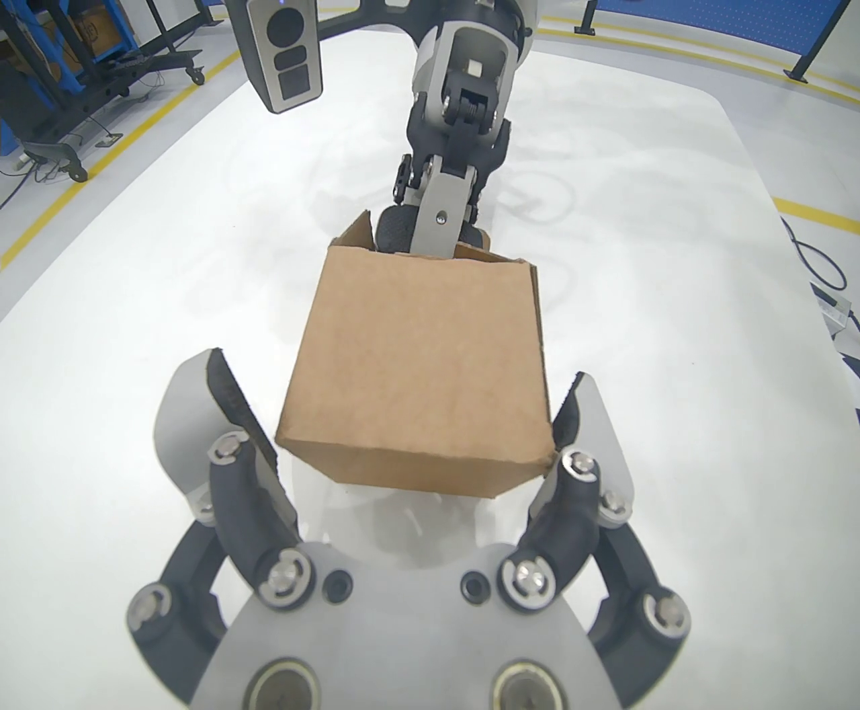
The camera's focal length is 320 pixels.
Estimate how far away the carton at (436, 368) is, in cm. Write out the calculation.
Physical span: about 8.1 cm
Endpoints: (297, 354), (545, 379)
Span in pixels = sqrt((545 - 297)^2 + (379 - 354)^2) = 249 px
Depth = focal length * physical span / span in pixels = 320 * 8.1 / 249 = 10.4 cm
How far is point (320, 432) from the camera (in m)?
0.092
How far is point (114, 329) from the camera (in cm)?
20.6
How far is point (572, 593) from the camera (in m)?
0.139
